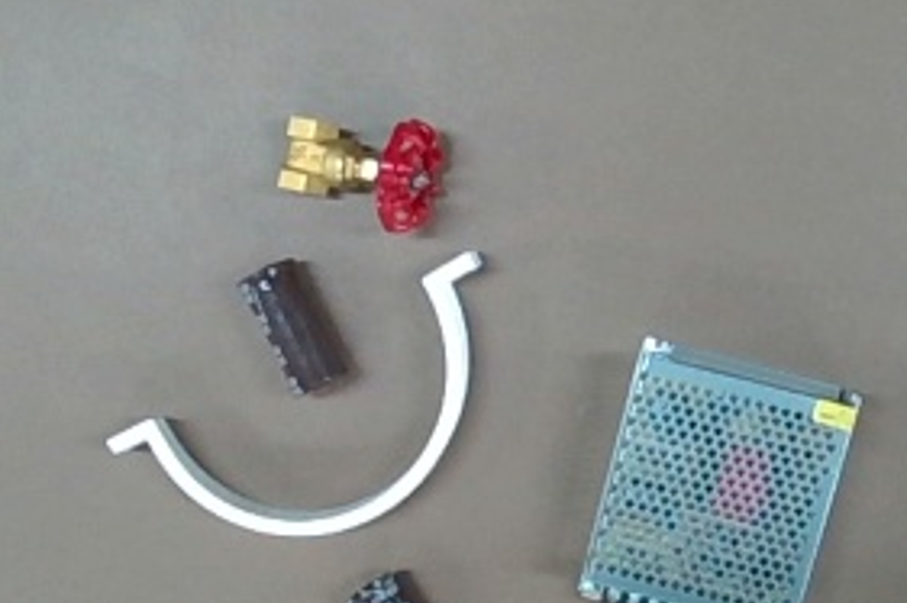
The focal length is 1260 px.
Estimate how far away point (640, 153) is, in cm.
58.8
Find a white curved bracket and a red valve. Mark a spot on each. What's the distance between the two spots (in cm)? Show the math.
White curved bracket: at (266, 520), depth ≈ 60.0 cm
Red valve: at (408, 166), depth ≈ 55.5 cm
Difference in the image plane ≈ 17.7 cm
Depth difference = 60.0 - 55.5 = 4.5 cm
Total distance = √(difference in the image plane² + depth difference²) = √(17.7² + 4.5²) = 18.3 cm
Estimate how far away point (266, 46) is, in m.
0.590
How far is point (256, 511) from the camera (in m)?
0.609
